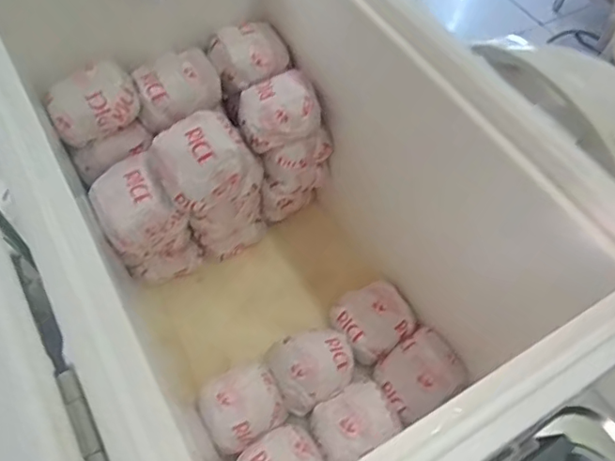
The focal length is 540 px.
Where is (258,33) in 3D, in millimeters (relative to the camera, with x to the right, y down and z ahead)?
(-49, -198, 539)

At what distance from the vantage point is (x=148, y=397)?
0.26 meters

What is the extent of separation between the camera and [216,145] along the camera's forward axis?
46.7 cm

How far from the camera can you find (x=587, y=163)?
322 millimetres

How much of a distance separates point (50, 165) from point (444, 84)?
0.27 metres

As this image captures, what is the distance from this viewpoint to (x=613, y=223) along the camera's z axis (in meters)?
0.32

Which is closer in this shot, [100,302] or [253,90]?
[100,302]

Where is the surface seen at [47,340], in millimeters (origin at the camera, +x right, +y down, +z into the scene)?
(-125, 53, 258)

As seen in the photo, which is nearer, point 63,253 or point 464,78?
point 63,253

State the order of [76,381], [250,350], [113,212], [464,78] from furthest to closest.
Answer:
[250,350] → [113,212] → [464,78] → [76,381]

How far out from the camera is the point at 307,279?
611mm

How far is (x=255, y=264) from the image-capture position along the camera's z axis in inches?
24.97

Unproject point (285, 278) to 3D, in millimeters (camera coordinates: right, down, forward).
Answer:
(-25, 55, 618)

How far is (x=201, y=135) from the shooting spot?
467 millimetres

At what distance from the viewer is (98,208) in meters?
0.49

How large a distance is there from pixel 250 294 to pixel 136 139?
21.2 centimetres

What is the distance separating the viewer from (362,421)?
0.47m

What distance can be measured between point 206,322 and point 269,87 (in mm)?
262

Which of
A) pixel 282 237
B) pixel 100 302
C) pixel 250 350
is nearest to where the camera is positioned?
pixel 100 302

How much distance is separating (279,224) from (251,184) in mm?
137

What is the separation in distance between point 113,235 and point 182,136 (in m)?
0.11

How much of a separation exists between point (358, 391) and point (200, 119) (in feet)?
0.94

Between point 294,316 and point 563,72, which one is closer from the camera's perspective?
point 563,72
